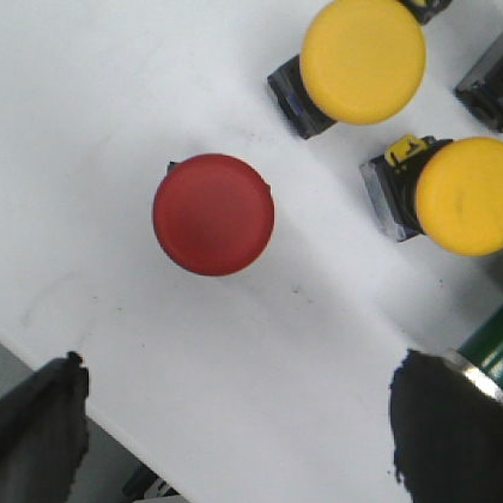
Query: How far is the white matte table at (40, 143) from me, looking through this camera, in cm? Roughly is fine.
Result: The camera is 25 centimeters from the white matte table at (40, 143).
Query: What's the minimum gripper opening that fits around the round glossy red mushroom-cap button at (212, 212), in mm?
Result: The round glossy red mushroom-cap button at (212, 212): about 38 millimeters.
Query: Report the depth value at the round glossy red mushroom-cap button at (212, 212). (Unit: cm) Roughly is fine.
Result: That's 18 centimeters.
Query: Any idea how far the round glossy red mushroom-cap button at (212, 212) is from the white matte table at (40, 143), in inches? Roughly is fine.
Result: The distance is about 4 inches.
